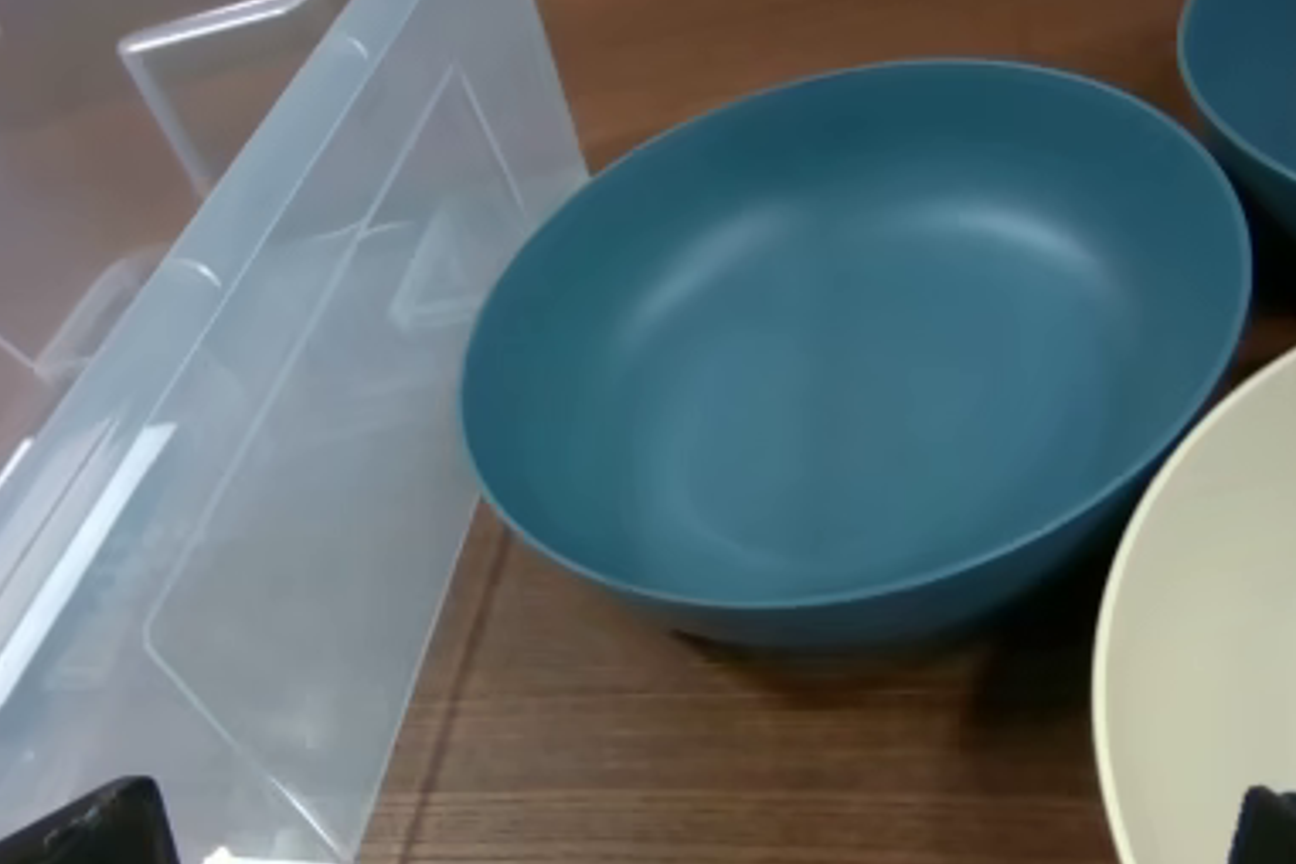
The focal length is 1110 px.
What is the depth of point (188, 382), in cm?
20.1
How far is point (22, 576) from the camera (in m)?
0.168
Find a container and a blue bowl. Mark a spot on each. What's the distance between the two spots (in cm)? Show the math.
Container: at (86, 233), depth ~ 48.2 cm
Blue bowl: at (852, 345), depth ~ 33.4 cm
Difference across the image ~ 32.6 cm
Depth difference = 48.2 - 33.4 = 14.8 cm
Distance = sqrt(difference across the image**2 + depth difference**2) = sqrt(32.6**2 + 14.8**2) = 35.8 cm
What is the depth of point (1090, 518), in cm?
21.7
